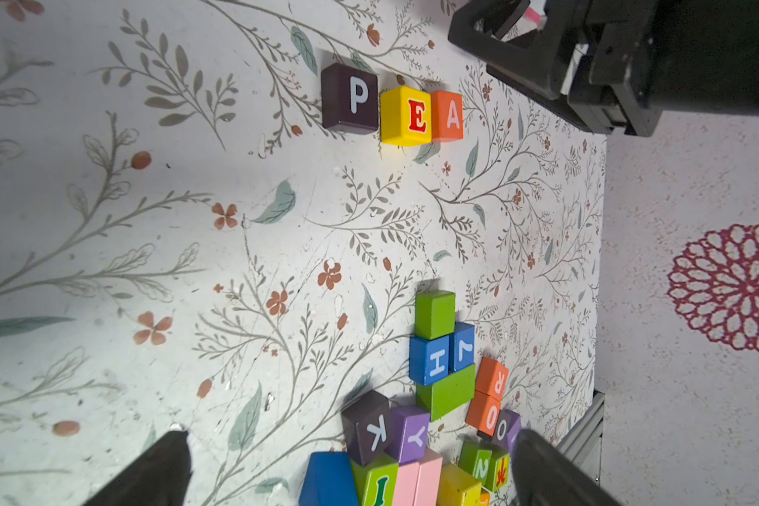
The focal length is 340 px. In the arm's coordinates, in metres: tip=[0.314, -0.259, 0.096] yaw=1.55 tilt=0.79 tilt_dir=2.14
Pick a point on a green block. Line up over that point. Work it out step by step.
Green block: pixel (448, 394)
Where the gripper would land: (240, 351)
Offset right in the image ≈ 0.158 m
Offset up in the image ≈ -0.064 m
Image right, in the arm's axes = (cos(yaw), sin(yaw)) = (cos(1.55), sin(1.55)) = (0.021, 1.000)
Image up, in the arm's axes = (-sin(yaw), cos(yaw)) = (-1.000, 0.021)
Move = offset right × image right + offset up × image up = 0.158 × (0.021, 1.000) + (-0.064) × (-1.000, 0.021) = (0.067, 0.157) m
Target = tip + move = (0.314, -0.259) + (0.067, 0.157) = (0.381, -0.102) m
Distance to move = √(0.067² + 0.157²) = 0.171 m
Lined up before the move (within 0.02 m)? 0.171 ≥ 0.02, so no
